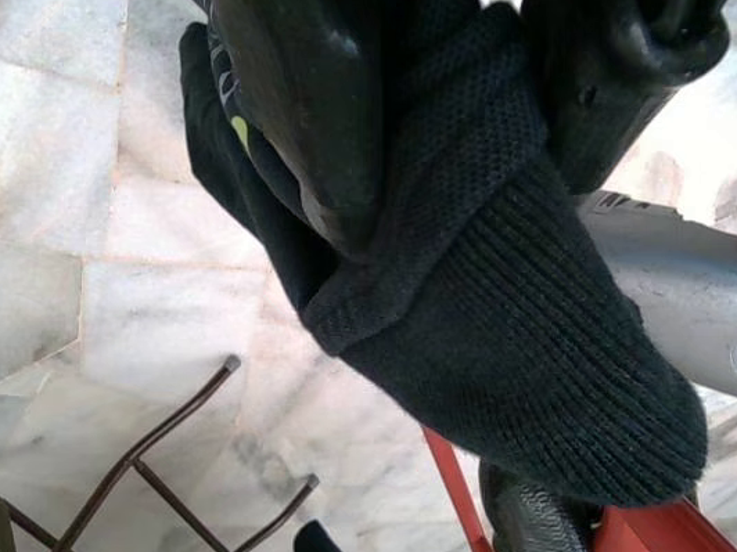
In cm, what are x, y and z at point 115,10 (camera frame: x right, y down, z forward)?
(-31.1, -32.8, 69.2)

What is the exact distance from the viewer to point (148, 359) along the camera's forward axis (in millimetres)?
963

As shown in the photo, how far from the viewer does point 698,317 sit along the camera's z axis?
0.970ft

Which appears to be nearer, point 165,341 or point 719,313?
point 719,313

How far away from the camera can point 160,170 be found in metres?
0.81

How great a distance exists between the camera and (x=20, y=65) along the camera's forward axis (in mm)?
703

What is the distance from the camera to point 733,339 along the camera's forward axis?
291mm

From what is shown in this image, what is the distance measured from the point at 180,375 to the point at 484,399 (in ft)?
3.27

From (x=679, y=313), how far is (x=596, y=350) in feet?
0.91

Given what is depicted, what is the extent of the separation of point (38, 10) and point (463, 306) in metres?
0.80

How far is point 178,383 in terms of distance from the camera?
3.286ft

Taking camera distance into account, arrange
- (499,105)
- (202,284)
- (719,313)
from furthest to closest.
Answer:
(202,284) > (719,313) > (499,105)

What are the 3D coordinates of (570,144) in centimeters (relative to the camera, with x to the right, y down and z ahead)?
(2.4, -1.6, 6.4)

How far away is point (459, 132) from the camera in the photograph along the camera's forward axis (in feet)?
0.21

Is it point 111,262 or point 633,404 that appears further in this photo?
point 111,262

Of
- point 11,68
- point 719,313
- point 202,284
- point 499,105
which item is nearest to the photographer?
point 499,105

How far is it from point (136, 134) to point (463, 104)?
80.2 cm

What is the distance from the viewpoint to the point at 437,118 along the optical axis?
66mm

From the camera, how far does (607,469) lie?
6.6 centimetres

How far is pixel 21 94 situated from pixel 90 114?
3.12 inches

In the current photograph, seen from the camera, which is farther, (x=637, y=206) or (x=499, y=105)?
(x=637, y=206)

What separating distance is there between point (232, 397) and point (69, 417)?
278 millimetres

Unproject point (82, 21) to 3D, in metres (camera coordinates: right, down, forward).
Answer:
(-0.351, -0.313, 0.691)
